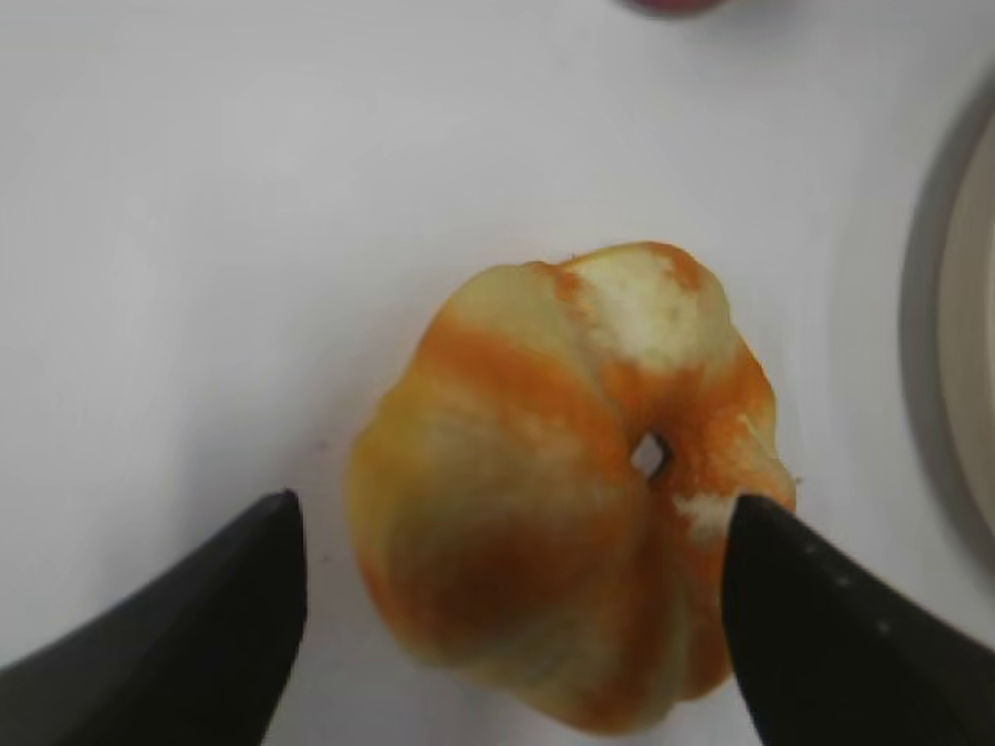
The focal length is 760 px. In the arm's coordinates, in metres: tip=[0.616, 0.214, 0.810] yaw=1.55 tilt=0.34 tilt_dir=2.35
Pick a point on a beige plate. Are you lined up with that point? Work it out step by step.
Beige plate: at (969, 260)
Where the gripper would land: (516, 557)
Offset right in the picture ~ 0.110 m
Offset up in the picture ~ 0.047 m
Picture right, in the arm's axes = (cos(yaw), sin(yaw)) = (cos(1.55), sin(1.55)) = (0.021, 1.000)
Picture up, in the arm's axes = (-sin(yaw), cos(yaw)) = (-1.000, 0.021)
Move = offset right * picture right + offset up * picture up = 0.110 * (0.021, 1.000) + 0.047 * (-1.000, 0.021) = (-0.045, 0.111) m
New position = tip + move = (0.616, 0.214) + (-0.045, 0.111) = (0.571, 0.325) m
Distance to move = sqrt((-0.045)**2 + 0.111**2) = 0.120 m
Lined up (within 0.02 m)? 0.120 >= 0.02, so no
